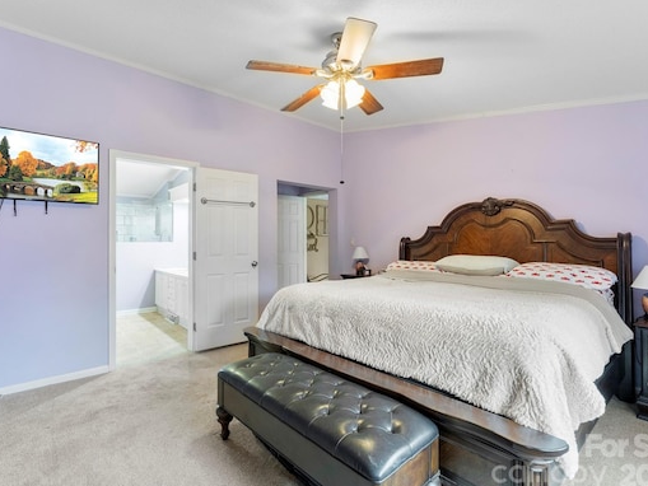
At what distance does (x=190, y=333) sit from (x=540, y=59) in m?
4.23

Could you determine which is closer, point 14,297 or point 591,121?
point 14,297

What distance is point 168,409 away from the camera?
2.55 metres

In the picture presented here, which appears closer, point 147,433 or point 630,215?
point 147,433

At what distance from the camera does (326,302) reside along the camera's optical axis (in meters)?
2.50

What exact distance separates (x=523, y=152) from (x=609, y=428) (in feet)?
8.89

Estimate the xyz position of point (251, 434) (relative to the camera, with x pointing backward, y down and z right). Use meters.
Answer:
(-2.27, 1.25, -0.48)

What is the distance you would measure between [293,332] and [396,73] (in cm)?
199

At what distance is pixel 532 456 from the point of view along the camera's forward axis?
4.57 feet

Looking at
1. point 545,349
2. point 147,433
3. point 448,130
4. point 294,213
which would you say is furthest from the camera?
point 294,213

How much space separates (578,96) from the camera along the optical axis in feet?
11.6

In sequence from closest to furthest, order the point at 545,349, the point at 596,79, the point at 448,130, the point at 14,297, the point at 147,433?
the point at 545,349
the point at 147,433
the point at 14,297
the point at 596,79
the point at 448,130

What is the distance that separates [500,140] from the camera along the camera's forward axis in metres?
4.09

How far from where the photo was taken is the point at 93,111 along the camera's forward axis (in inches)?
120

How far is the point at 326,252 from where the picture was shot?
24.8 ft

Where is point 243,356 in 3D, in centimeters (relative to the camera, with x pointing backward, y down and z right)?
(-370, 121, -87)

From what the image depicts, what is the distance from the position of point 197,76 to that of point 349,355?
307 centimetres

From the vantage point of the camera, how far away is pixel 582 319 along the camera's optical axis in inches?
87.6

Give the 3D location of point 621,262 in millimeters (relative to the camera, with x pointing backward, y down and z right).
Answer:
(-3285, 175, 2693)

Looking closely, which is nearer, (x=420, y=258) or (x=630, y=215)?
(x=630, y=215)

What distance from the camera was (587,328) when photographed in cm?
219

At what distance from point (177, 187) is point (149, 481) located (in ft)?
15.7

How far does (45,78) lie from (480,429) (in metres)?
3.91
